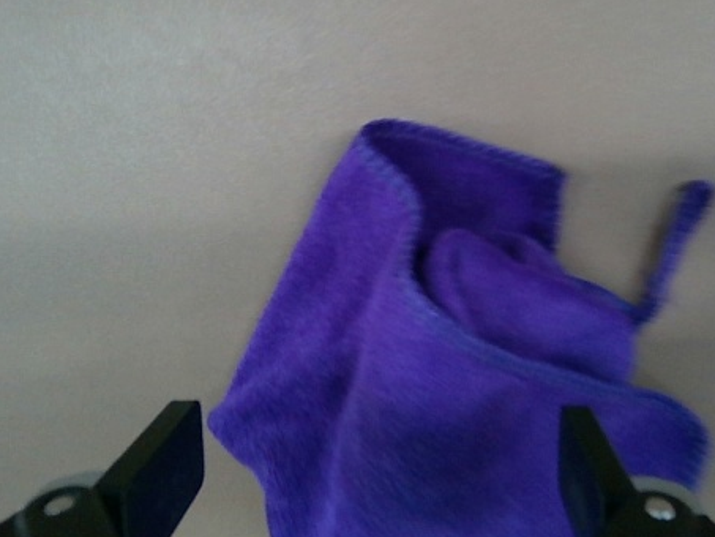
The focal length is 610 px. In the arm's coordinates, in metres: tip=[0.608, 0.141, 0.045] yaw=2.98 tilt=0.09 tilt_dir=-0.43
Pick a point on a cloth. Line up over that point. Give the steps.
Cloth: pixel (425, 341)
Going straight down, the gripper lands at: (390, 406)
Offset right in the picture ≈ 0.011 m
Offset up in the picture ≈ 0.021 m
Picture right, in the arm's axes = (cos(yaw), sin(yaw)) = (cos(2.98), sin(2.98)) = (-0.987, 0.161)
Picture up, in the arm's axes = (-sin(yaw), cos(yaw)) = (-0.161, -0.987)
Move = offset right × picture right + offset up × picture up = 0.011 × (-0.987, 0.161) + 0.021 × (-0.161, -0.987) = (-0.014, -0.019) m
Goal = tip + move = (0.608, 0.141) + (-0.014, -0.019) = (0.594, 0.122) m
Distance to move = √((-0.014)² + (-0.019)²) = 0.024 m
Lined up to begin with (within 0.02 m)? 0.024 ≥ 0.02, so no
